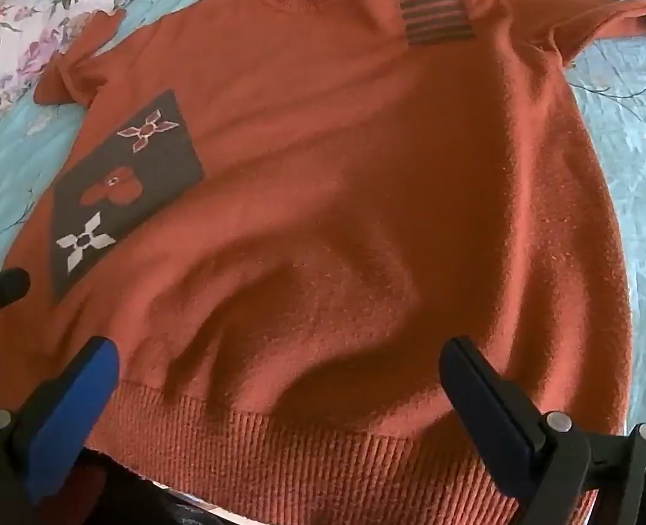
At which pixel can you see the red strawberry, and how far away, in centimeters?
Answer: The camera can't see the red strawberry from here.
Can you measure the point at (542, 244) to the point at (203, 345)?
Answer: Roughly 17.6 cm.
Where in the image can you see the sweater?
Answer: (344, 193)
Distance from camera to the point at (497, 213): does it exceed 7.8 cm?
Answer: Yes
